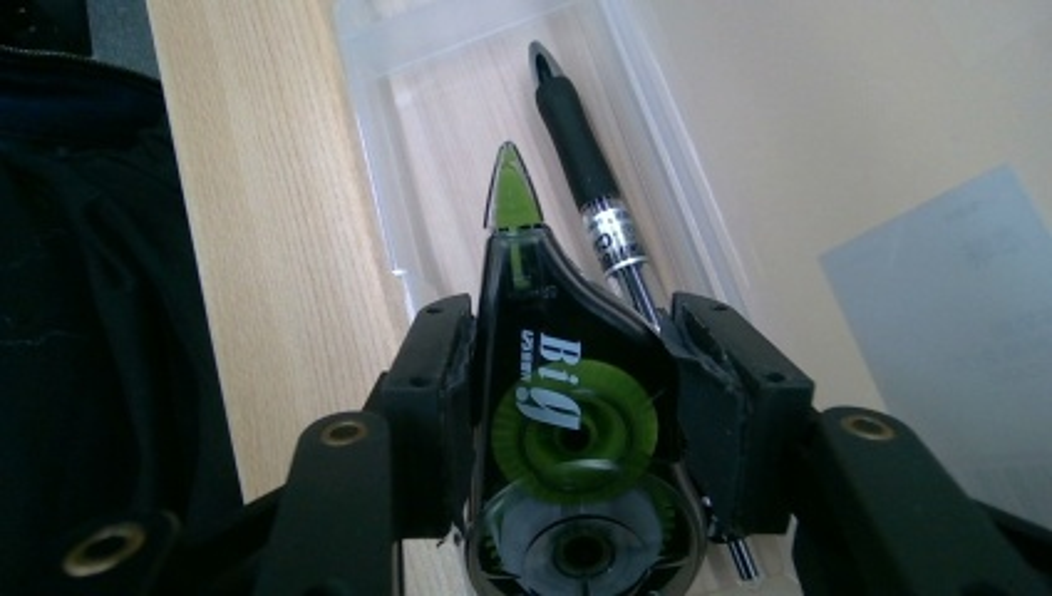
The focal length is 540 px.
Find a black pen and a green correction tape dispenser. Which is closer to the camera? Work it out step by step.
Black pen: at (589, 177), depth ≈ 14.2 cm
Green correction tape dispenser: at (581, 512), depth ≈ 8.0 cm
Depths: 8.0 < 14.2
Answer: green correction tape dispenser
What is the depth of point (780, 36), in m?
0.152
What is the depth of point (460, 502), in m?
0.076
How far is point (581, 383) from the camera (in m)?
0.082
